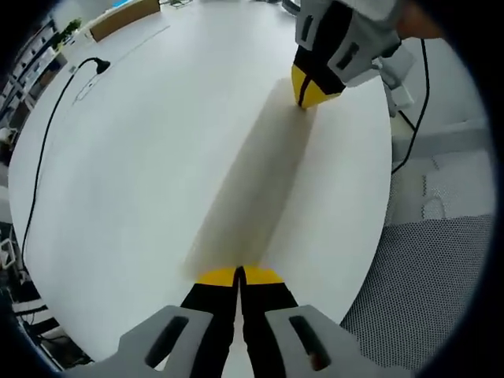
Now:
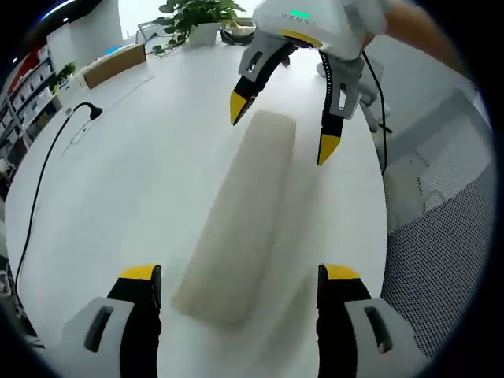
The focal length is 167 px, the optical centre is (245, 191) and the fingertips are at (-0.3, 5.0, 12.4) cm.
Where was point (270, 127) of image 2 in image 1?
[290, 99]
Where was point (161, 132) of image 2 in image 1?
[174, 88]
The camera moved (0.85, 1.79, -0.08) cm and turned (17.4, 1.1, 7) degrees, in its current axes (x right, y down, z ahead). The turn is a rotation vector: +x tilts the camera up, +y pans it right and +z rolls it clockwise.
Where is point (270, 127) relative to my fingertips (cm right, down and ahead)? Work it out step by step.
Same point in image 1: (290, 99)
Lens distortion: too large to triangulate
Depth ≈ 21.5 cm
Right of the camera ≈ 3.4 cm
Down from the camera ≈ -8.8 cm
Offset = (right, down, depth) - fingertips = (3.4, -8.8, 21.5) - (-0.3, 5.0, 12.4) = (3.7, -13.8, 9.1) cm
Between the fingers? no
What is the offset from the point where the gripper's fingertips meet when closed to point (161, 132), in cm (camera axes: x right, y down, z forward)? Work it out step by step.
Same point in image 1: (174, 88)
Lens distortion: too large to triangulate
Depth ≈ 21.3 cm
Right of the camera ≈ -12.3 cm
Down from the camera ≈ -8.6 cm
Offset = (right, down, depth) - fingertips = (-12.3, -8.6, 21.3) - (-0.3, 5.0, 12.4) = (-12.0, -13.6, 8.9) cm
Between the fingers? no
